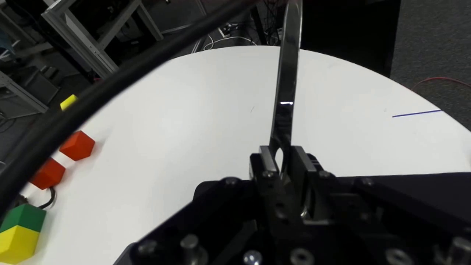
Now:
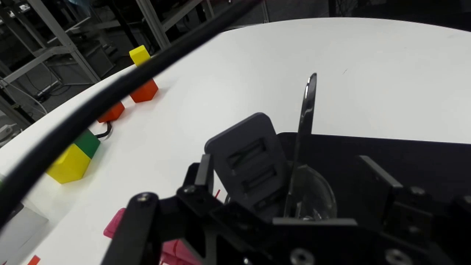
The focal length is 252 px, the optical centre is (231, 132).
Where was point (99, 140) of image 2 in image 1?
[44, 209]
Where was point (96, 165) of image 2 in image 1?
[46, 237]
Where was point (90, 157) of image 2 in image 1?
[38, 231]
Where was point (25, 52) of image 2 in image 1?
out of view
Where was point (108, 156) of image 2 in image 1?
[55, 227]
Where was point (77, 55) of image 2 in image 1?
[14, 86]
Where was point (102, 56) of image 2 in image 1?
[43, 81]
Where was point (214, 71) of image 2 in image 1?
[145, 116]
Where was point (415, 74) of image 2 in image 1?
[304, 108]
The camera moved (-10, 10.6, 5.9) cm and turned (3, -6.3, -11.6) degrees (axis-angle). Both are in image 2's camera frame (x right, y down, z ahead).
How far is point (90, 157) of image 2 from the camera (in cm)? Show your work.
In image 1: (38, 231)
Lens distortion: small
With the camera's turn undone = (38, 231) rotated by (-3, 6.3, 11.6) degrees = (60, 202)
Shift in y = 202 - 157 = 45 px
Pixels from centre = 202 - 132 = 70 px
Depth = (focal length * move down - pixels from centre * move ahead) / shift = (252 * 10.6 - 70 * 5.9) / 45 = (2671.2 - 413) / 45 = 2258.2 / 45 = 50.2 cm
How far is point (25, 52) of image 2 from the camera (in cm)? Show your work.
In image 1: out of view, so can't triangulate
Depth ≈ 295.6 cm
